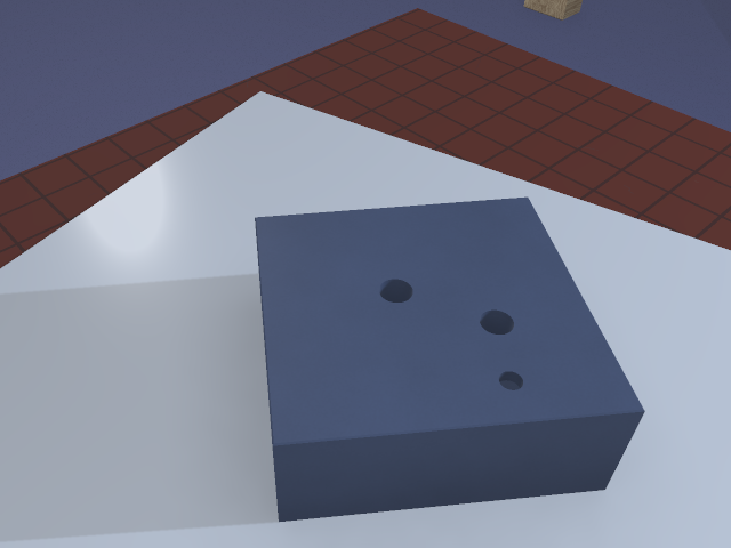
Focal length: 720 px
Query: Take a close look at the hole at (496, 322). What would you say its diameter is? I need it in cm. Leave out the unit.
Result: 1.1
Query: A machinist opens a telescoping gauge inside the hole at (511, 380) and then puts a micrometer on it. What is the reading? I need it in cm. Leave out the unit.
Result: 0.7
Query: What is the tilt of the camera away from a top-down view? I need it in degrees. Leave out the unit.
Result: 47
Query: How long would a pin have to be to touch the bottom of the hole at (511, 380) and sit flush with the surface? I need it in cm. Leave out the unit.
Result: 0.4
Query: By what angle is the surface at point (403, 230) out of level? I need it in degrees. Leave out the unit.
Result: 0
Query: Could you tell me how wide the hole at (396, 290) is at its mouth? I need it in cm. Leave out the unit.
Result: 1.2
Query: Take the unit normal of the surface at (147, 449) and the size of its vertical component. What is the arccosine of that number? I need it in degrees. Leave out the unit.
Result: 0
